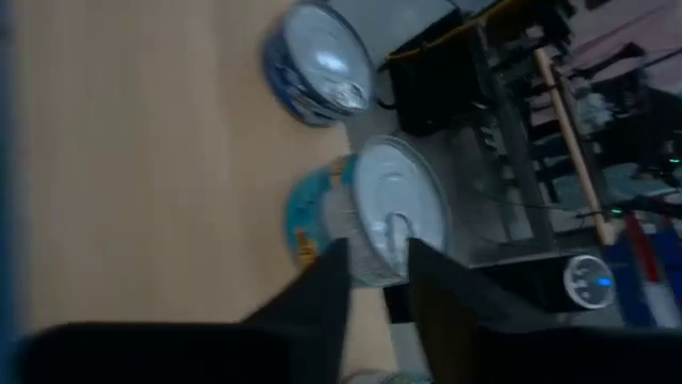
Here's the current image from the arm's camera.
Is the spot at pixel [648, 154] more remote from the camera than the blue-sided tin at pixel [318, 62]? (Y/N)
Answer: Y
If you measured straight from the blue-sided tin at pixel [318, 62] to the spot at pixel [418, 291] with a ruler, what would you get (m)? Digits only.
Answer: 0.182
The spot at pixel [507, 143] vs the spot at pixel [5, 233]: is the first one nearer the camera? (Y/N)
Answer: N
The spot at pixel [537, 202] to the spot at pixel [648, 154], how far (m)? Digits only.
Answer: 0.664
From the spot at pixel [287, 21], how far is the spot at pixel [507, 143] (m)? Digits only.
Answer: 2.459
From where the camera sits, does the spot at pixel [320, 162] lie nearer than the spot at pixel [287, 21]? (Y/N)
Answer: N
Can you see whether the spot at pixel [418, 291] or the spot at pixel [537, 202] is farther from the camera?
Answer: spot at pixel [537, 202]
